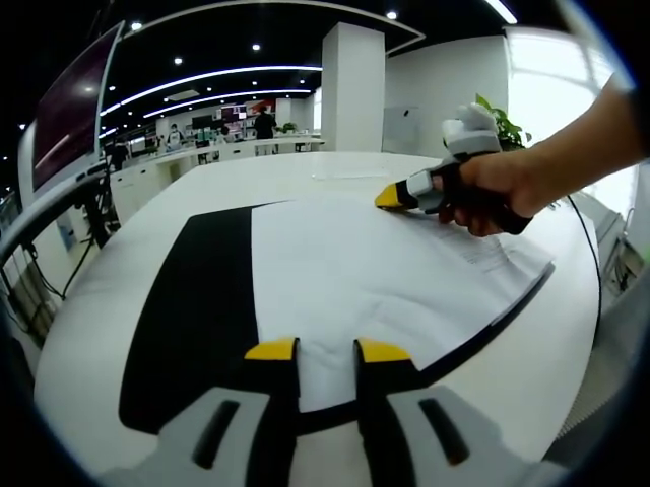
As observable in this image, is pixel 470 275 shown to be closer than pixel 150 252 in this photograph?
Yes

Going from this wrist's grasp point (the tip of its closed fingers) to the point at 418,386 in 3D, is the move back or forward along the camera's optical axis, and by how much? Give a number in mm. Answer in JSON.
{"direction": "back", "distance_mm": 56}

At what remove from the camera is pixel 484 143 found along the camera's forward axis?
0.172m

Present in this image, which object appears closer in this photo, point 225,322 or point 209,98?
point 225,322

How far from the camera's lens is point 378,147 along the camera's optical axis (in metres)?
2.886

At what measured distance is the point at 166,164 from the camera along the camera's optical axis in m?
1.937

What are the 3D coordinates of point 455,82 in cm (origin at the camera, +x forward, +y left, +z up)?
(190.5, -176.5, 221.0)

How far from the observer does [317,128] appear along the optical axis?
19.862 feet

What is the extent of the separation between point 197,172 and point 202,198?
1.352 ft

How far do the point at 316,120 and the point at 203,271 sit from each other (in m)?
7.111

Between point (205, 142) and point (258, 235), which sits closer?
point (258, 235)

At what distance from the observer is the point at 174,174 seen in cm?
225.0

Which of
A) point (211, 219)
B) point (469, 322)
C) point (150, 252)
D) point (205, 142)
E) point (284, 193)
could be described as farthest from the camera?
point (205, 142)

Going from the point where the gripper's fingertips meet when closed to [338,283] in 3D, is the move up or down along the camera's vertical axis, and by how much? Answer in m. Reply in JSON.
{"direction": "up", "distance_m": 0.026}

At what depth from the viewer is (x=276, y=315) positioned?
0.140 meters

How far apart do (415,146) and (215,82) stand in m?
5.646

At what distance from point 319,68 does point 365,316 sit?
5.625m

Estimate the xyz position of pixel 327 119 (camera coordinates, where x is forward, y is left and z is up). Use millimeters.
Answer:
(2694, -3, 1772)

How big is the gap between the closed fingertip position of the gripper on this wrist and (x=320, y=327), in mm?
18

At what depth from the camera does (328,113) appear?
2633mm

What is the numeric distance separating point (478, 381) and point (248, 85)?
24.554 ft

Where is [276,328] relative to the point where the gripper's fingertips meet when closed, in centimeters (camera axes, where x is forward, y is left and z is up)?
(1.5, 3.7, 0.2)

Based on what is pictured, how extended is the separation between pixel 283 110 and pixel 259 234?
7441mm

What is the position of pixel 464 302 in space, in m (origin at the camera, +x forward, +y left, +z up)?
(0.136, -0.106, -0.047)

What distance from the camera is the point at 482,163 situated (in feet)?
0.549

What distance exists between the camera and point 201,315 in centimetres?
13.5

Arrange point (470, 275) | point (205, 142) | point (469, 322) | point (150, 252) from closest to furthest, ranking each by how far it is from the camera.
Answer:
point (469, 322)
point (470, 275)
point (150, 252)
point (205, 142)
